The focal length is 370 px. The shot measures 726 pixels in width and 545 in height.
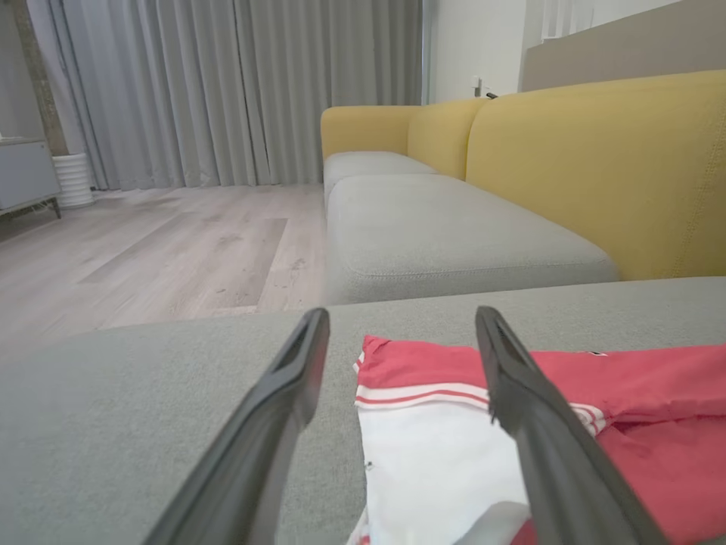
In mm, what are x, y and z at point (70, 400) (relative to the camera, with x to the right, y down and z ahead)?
(-232, 101, 304)

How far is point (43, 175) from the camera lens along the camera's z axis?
2.367 metres

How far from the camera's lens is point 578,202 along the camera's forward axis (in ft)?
2.783

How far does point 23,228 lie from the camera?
7.526ft

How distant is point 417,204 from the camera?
37.66 inches

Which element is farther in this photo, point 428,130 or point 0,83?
point 0,83

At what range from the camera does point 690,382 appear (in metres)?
0.227

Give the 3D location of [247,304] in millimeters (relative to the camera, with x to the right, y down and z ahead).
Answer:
(-381, 108, 1269)

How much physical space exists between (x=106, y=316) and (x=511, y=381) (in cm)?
145.2

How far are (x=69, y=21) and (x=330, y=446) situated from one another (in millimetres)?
4141

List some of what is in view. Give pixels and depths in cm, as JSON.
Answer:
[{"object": "garment", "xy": [673, 394], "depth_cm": 21.9}]

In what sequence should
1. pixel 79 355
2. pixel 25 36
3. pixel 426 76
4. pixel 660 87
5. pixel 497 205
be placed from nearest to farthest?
pixel 79 355 → pixel 660 87 → pixel 497 205 → pixel 25 36 → pixel 426 76

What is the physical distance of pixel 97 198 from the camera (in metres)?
3.131

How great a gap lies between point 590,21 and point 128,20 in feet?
10.948

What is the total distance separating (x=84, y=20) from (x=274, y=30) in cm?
144.9

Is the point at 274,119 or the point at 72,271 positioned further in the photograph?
the point at 274,119

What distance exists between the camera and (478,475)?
7.59 inches

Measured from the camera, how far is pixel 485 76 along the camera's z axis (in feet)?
6.678
